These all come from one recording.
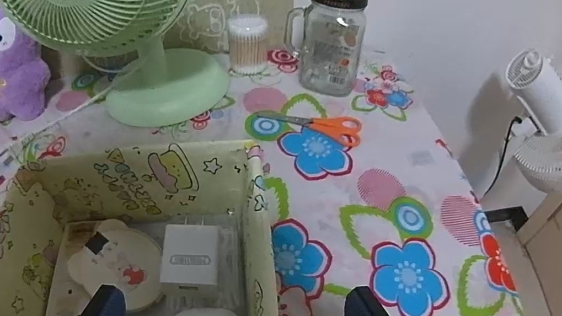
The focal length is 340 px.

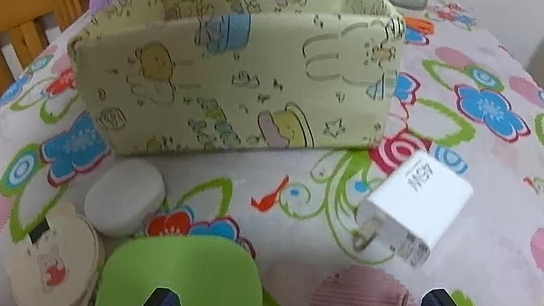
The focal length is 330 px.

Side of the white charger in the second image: right.
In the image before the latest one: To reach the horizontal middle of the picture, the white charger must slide right.
